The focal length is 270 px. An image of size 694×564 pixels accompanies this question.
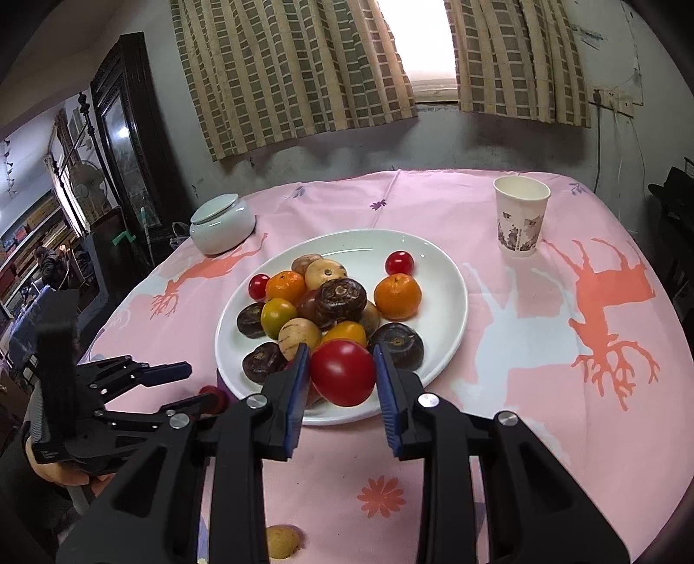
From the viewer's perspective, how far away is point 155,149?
1032 mm

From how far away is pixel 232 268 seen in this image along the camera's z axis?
409 millimetres

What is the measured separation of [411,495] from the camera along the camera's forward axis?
133 mm

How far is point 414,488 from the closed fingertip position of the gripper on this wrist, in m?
0.113

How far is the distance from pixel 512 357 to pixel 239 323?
10.51 inches

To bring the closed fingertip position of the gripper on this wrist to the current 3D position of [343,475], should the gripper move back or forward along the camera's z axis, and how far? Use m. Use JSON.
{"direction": "forward", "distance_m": 0.027}

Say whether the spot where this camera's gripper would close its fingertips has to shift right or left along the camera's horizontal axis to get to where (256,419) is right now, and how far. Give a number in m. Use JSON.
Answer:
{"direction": "left", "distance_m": 0.028}

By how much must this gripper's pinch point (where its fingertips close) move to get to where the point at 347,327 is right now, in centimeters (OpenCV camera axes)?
(0.2, -0.2, 7.9)

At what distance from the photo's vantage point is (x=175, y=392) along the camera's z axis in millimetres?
243

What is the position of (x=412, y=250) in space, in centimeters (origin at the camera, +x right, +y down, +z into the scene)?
(8.0, -3.8, 30.1)

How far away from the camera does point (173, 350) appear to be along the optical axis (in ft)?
0.970

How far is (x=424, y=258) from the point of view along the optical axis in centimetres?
28.6

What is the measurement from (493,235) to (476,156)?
2.246 feet

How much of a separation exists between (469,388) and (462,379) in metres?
0.010

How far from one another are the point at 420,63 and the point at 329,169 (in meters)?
0.570

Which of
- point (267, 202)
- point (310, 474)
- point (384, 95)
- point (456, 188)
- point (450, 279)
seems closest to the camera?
point (310, 474)

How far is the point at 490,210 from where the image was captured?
351 millimetres

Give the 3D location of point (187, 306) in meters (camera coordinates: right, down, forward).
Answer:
(-0.244, 0.036, 0.365)

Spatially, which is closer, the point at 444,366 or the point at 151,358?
the point at 444,366

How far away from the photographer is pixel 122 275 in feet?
4.547

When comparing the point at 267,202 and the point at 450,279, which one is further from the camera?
the point at 267,202

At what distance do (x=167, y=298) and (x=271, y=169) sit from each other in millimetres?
894

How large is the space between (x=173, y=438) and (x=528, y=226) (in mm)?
333

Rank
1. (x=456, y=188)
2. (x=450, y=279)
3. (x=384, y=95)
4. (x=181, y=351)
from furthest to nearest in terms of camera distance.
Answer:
(x=384, y=95), (x=456, y=188), (x=181, y=351), (x=450, y=279)

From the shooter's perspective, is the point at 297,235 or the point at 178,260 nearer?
the point at 297,235

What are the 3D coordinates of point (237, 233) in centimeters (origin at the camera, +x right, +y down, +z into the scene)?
(-19.9, -9.4, 46.6)

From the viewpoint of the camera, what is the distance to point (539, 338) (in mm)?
188
